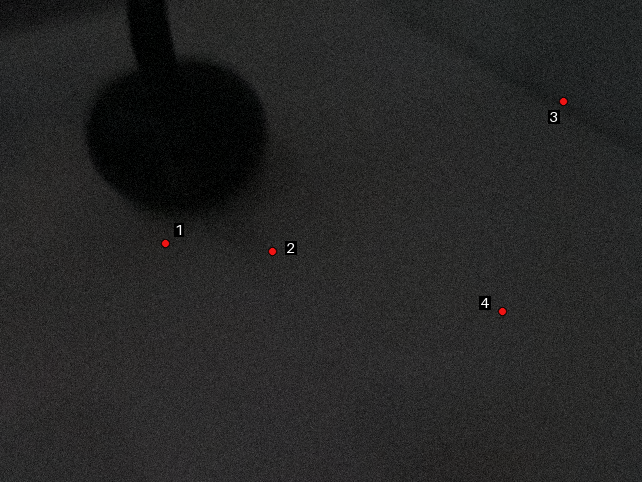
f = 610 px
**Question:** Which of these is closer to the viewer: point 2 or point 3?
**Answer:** Point 2 is nearer.

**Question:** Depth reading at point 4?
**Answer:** The camera is 0.36 metres from point 4.

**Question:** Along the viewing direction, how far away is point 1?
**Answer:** 0.43 metres.

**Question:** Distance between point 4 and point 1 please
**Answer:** 0.23 metres or so.

